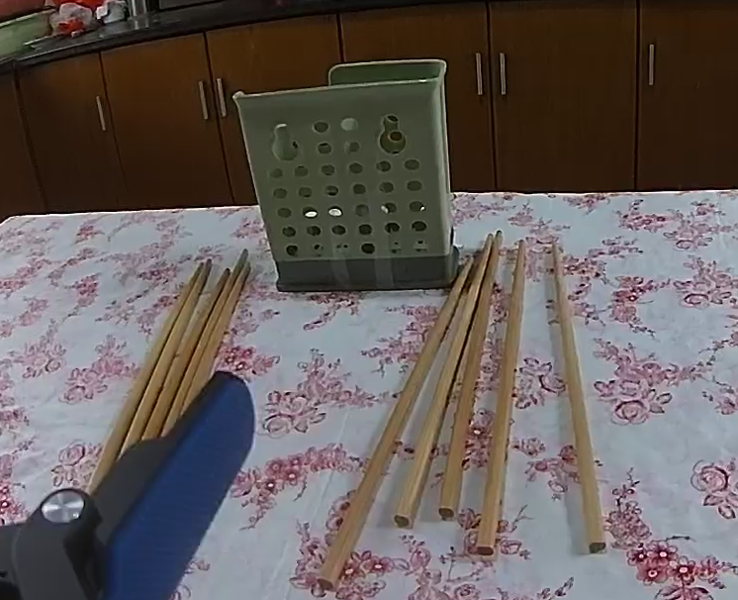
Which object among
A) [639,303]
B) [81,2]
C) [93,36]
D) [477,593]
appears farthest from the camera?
[81,2]

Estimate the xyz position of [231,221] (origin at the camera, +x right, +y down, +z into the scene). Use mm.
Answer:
(-128, -69, 550)

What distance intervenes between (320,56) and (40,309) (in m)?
1.199

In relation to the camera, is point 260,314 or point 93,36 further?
point 93,36

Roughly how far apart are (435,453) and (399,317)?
0.396ft

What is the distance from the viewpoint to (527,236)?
45.8 centimetres

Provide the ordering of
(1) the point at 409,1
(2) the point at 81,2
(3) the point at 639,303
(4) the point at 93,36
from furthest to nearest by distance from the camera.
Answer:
1. (2) the point at 81,2
2. (4) the point at 93,36
3. (1) the point at 409,1
4. (3) the point at 639,303

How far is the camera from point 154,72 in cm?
157.2

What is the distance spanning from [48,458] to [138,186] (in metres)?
1.621

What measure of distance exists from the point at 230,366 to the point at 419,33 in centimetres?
125.4

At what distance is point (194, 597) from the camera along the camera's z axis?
0.228m

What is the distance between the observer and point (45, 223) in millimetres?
624

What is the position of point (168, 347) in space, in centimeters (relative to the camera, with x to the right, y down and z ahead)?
(-13.3, 3.4, 38.8)

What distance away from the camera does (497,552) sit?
0.752ft

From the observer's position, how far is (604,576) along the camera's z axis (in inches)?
8.18

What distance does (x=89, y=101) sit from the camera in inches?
65.35

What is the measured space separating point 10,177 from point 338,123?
1.789 meters

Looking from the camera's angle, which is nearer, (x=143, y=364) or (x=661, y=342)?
(x=661, y=342)

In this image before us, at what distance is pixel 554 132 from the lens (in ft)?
4.792

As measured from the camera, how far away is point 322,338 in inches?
15.02

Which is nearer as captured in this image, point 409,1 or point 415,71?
point 415,71

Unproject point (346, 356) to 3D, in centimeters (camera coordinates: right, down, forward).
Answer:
(-1.4, 3.3, 35.9)

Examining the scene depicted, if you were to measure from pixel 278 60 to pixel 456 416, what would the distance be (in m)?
1.404
